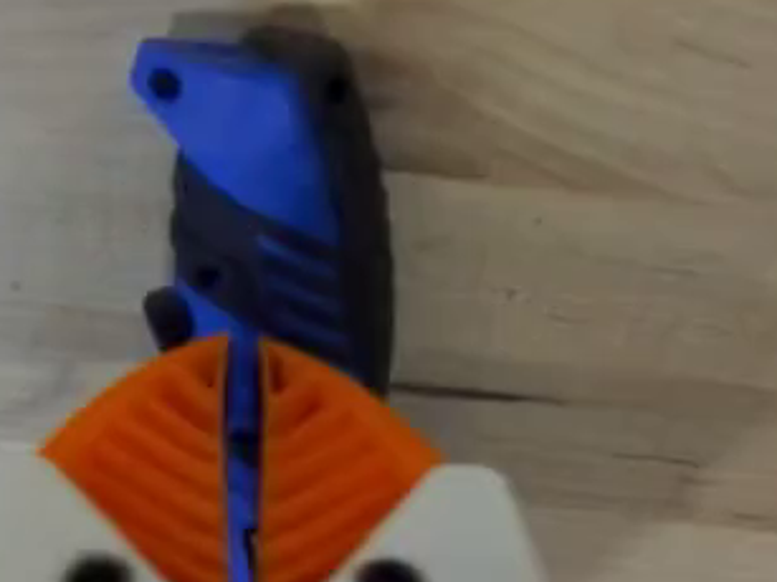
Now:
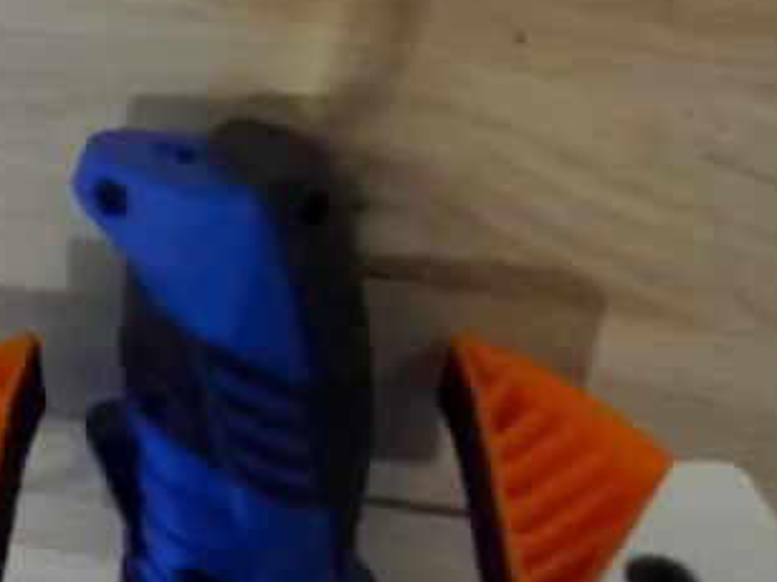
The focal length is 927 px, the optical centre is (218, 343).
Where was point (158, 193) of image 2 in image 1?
[206, 77]
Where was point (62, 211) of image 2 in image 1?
[113, 123]
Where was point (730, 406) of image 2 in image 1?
[711, 275]
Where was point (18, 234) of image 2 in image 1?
[75, 146]
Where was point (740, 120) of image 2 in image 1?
[698, 6]
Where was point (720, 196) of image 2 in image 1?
[686, 77]
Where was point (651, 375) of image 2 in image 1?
[638, 250]
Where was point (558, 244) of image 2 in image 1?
[548, 129]
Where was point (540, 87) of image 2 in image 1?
out of view
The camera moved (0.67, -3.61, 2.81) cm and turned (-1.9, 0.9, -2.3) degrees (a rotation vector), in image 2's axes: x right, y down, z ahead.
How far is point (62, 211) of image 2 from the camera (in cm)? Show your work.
Same point in image 1: (113, 123)
Lens distortion: small
With the camera's turn undone = (113, 123) rotated by (1.9, -0.9, 2.3) degrees = (107, 85)
Shift in y = 85 - 211 = -126 px
Pixels from centre = 85 - 343 = -258 px
Depth = (focal length * move down - pixels from centre * move ahead) / shift = (927 * (-3.61) - (-258) * 2.81) / (-126) = (-3346.47 - (-724.98)) / (-126) = -2621.49 / (-126) = 20.8 cm
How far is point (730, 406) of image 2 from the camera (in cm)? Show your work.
Same point in image 1: (711, 275)
Lens distortion: small
With the camera's turn undone = (711, 275) rotated by (1.9, -0.9, 2.3) degrees = (697, 264)
Shift in y = 264 - 406 = -142 px
Pixels from centre = 264 - 343 = -79 px
Depth = (focal length * move down - pixels from centre * move ahead) / shift = (927 * (-3.61) - (-79) * 2.81) / (-142) = (-3346.47 - (-221.99)) / (-142) = -3124.48 / (-142) = 22.0 cm
